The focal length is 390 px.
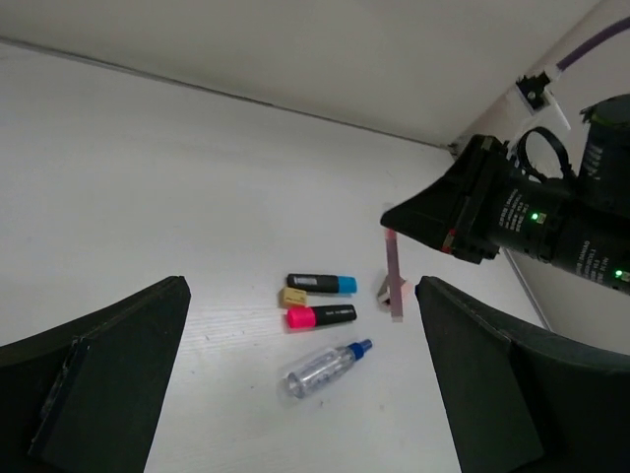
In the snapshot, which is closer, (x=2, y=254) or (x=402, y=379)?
(x=2, y=254)

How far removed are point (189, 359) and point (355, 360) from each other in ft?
0.666

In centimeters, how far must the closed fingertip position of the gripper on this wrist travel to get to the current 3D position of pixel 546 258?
20.4

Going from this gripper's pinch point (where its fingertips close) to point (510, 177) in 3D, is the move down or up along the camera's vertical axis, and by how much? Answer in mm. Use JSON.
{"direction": "up", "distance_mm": 64}

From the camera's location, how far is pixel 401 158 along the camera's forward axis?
2.757 ft

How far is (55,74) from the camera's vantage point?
51.1 centimetres

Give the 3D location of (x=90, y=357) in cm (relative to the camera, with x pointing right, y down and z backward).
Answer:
(-5.1, 2.6, -8.6)

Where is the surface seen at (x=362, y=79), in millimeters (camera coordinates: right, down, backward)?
(87, -314, -740)

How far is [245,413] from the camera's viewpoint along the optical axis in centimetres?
40.5

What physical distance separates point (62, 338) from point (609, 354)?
11.5 centimetres

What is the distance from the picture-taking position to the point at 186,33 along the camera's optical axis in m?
0.578

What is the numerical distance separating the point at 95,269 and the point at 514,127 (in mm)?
897

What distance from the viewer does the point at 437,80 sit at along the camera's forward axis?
2.599 ft

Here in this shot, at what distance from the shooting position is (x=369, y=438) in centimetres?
45.9

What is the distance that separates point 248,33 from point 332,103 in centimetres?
22.8

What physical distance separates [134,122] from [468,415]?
565 millimetres

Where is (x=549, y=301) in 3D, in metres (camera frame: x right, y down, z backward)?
(0.502, 0.127, -0.826)

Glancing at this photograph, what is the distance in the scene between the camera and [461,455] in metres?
0.108

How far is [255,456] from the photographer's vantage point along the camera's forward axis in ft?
1.271

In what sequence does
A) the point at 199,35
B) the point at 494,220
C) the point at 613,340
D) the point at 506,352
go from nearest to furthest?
the point at 506,352
the point at 494,220
the point at 199,35
the point at 613,340

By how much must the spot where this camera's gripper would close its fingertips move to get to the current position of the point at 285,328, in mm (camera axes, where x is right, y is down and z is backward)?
(-34, 92, -332)

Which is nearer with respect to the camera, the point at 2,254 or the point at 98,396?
the point at 98,396

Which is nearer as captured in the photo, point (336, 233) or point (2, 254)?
point (2, 254)

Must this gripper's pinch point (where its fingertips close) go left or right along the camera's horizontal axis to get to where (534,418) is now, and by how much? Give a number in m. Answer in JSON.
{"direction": "right", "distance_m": 0.047}

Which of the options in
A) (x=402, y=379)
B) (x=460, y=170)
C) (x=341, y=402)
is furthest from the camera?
(x=402, y=379)

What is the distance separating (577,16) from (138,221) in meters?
0.873

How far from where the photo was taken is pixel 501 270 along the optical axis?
0.803 meters
